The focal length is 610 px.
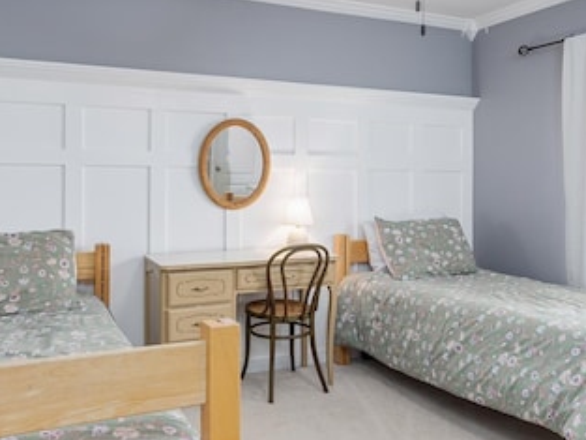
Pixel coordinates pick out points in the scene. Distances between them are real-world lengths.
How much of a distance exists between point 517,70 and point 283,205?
1940 millimetres

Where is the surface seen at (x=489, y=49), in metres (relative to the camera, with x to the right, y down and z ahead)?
(1.48, -1.29, 4.58)

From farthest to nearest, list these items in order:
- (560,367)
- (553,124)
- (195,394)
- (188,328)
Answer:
(553,124), (188,328), (560,367), (195,394)

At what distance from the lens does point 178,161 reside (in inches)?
149

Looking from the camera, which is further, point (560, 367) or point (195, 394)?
point (560, 367)

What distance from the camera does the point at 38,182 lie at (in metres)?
3.44

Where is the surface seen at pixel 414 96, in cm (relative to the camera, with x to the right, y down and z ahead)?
(89, -90, 444)

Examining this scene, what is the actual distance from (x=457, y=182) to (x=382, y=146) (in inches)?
28.6

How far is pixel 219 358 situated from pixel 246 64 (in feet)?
9.43

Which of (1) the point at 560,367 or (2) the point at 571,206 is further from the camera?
(2) the point at 571,206

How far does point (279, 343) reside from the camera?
411 centimetres

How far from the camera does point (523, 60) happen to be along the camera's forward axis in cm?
429

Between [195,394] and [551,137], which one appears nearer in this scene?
[195,394]

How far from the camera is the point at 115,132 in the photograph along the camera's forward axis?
3610 mm

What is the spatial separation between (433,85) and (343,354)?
2098mm

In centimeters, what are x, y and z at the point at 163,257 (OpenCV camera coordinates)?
(-76, 22, 363)

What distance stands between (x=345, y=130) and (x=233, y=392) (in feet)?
10.1

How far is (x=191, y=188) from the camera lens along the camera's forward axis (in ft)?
12.6

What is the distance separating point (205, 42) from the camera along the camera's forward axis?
3825 mm

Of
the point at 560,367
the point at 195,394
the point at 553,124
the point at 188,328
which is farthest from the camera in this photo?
the point at 553,124

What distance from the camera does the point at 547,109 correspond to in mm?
4111

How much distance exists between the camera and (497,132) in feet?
14.9

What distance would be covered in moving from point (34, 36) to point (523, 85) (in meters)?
3.19
